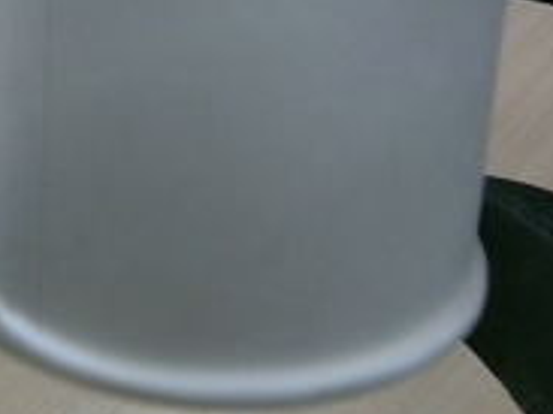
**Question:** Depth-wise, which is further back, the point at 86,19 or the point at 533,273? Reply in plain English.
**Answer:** That's the point at 533,273.

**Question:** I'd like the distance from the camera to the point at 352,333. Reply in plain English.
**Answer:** I'd say 7.1 cm.

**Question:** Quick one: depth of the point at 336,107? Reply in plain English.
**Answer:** I'd say 6.2 cm.

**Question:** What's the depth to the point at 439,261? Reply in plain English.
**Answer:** 7.7 cm.

